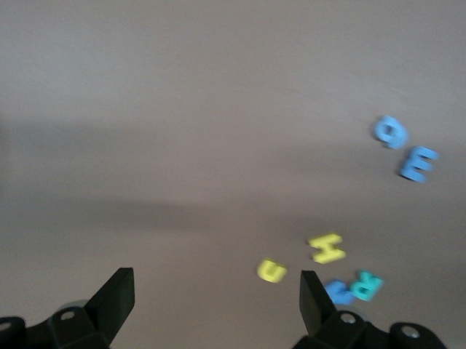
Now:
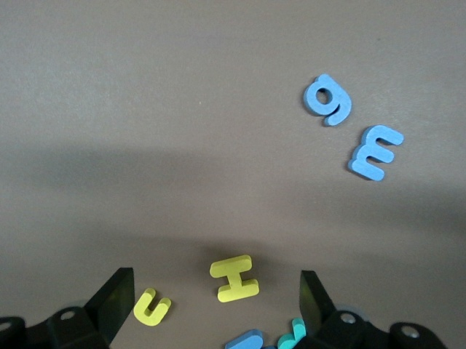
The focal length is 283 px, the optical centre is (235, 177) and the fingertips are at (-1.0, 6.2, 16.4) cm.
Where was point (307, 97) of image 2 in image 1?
[378, 131]
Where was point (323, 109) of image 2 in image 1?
[387, 138]
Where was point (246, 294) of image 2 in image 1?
[336, 257]
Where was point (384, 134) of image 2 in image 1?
[425, 153]
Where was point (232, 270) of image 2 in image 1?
[324, 242]
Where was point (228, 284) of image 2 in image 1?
[321, 250]
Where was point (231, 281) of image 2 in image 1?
[324, 248]
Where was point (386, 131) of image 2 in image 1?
[427, 152]
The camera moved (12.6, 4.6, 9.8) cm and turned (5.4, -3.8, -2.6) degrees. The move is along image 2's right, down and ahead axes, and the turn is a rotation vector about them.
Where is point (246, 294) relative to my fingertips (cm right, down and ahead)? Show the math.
Match in image 1: (336, 257)
Lens distortion: small
With the camera's turn undone = (336, 257) rotated by (-5.4, 3.8, 2.6) degrees = (357, 295)
Shift in x = 357 - 246 = 111 px
Pixels from centre = 357 - 235 = 122 px
Depth = (focal length · move right - pixels from centre · move ahead) / shift = (283 · 12.6 - 122 · 9.8) / 111 = (3565.8 - 1195.6) / 111 = 2370.2 / 111 = 21.4 cm
Right of the camera = (x - centre x) · depth / focal length = (246 - 235) · 21.4 / 283 = 0.8 cm
Down from the camera = (y - centre y) · depth / focal length = (294 - 177) · 21.4 / 283 = 8.8 cm
Offset = (right, down, depth) - fingertips = (0.8, 8.8, 21.4) - (-1.0, 6.2, 16.4) = (1.8, 2.6, 5.0) cm
Between the fingers? no
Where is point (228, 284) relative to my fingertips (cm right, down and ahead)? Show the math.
Match in image 1: (321, 250)
Lens distortion: small
With the camera's turn undone = (321, 250) rotated by (-5.4, 3.8, 2.6) degrees = (341, 286)
Shift in x = 341 - 228 = 113 px
Pixels from centre = 341 - 235 = 106 px
Depth = (focal length · move right - pixels from centre · move ahead) / shift = (283 · 12.6 - 106 · 9.8) / 113 = (3565.8 - 1038.8) / 113 = 2527 / 113 = 22.4 cm
Right of the camera = (x - centre x) · depth / focal length = (228 - 235) · 22.4 / 283 = -0.6 cm
Down from the camera = (y - centre y) · depth / focal length = (284 - 177) · 22.4 / 283 = 8.5 cm
Offset = (right, down, depth) - fingertips = (-0.6, 8.5, 22.4) - (-1.0, 6.2, 16.4) = (0.4, 2.3, 6.0) cm
Between the fingers? no
